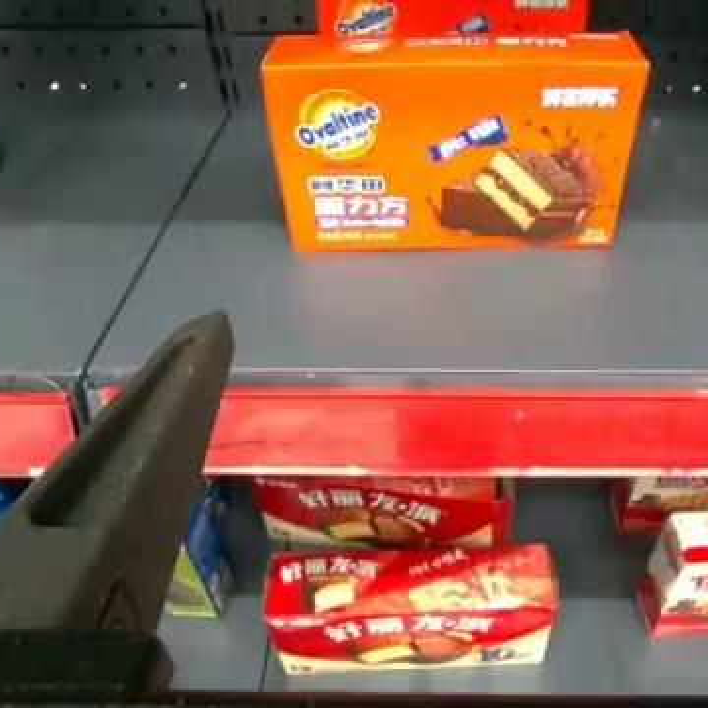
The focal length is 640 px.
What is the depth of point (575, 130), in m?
0.31
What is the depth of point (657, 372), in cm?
28.7
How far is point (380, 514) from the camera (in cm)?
63.6
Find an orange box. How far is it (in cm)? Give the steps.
Position in the image: (451, 138)
Opposite edges: (274, 143), (632, 141)
Apparent size = sqrt((632 - 274)**2 + (143 - 141)**2) = 358 px
Physical size ~ 17.7 cm
Depth = focal length * physical size / apparent size = 640 * 17.7 / 358 = 31.6 cm
